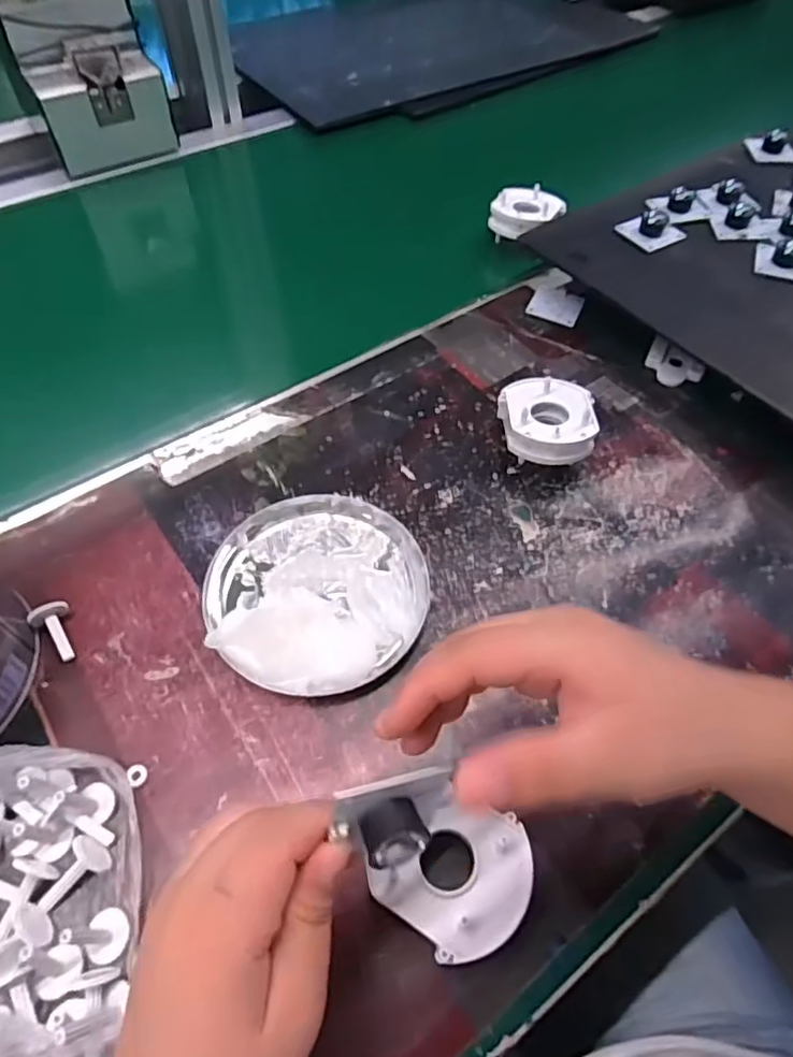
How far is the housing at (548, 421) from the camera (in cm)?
42.7
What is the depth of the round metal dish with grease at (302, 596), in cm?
36.2
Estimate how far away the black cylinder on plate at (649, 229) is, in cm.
52.4
